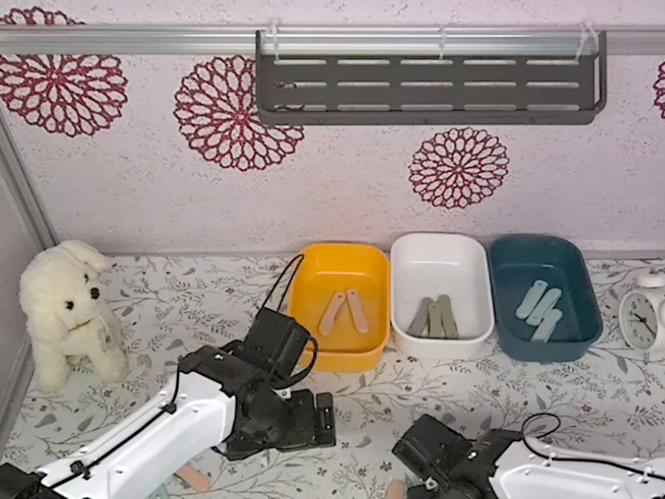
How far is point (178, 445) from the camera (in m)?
0.56
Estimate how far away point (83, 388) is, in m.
1.06
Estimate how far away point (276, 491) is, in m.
0.95
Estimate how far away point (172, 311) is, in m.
1.16
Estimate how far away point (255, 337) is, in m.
0.71
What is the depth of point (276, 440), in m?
0.77
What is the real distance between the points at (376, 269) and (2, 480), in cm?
76.8
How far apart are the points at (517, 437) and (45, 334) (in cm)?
66.0
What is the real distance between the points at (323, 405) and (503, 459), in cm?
24.8
